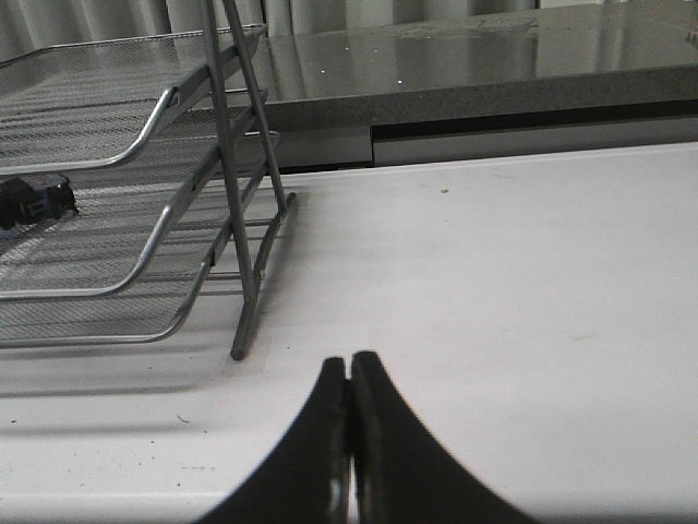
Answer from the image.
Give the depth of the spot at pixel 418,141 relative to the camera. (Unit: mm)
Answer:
Around 685 millimeters.
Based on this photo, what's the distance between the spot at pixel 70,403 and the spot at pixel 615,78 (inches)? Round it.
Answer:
Best guess: 25 inches.
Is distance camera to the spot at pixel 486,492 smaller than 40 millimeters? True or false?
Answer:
false
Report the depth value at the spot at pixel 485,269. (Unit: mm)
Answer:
Around 467 millimeters.
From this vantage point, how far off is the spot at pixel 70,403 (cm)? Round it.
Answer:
Around 38 centimeters.
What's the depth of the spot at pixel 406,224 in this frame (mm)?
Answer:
553 millimeters, roughly.
